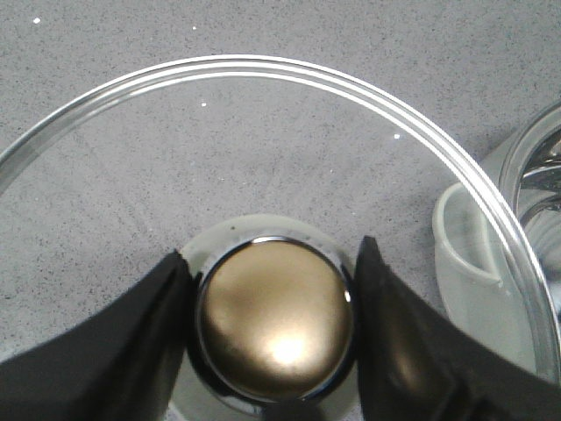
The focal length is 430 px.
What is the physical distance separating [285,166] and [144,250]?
16.4 centimetres

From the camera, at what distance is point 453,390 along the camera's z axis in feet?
0.223

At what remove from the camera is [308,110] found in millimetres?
480

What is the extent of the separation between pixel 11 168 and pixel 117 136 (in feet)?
1.036

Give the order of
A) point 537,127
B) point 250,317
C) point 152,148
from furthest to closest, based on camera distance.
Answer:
point 152,148
point 537,127
point 250,317

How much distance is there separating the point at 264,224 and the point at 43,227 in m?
0.378

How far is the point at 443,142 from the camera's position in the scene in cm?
18.1

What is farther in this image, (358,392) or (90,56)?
(90,56)

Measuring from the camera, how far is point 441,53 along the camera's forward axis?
51.0cm

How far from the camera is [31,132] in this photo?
15.9 cm

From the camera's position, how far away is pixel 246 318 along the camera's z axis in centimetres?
10.4

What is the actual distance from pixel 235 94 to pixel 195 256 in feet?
1.287

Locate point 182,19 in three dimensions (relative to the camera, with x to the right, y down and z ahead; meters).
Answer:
(-0.121, -0.211, 0.533)

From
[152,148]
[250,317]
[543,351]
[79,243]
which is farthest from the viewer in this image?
[152,148]

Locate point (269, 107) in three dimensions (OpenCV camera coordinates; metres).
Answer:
(-0.013, -0.094, 0.482)

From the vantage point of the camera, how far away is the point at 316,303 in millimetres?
106

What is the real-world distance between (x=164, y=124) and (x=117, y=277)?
0.556 ft

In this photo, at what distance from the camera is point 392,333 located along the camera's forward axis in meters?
0.092

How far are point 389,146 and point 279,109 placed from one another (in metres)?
0.128

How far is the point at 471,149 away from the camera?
45.6 centimetres

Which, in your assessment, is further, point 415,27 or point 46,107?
point 415,27

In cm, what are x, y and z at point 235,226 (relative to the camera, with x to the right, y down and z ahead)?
(-1.3, 1.0, 12.3)

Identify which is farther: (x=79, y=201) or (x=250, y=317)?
(x=79, y=201)
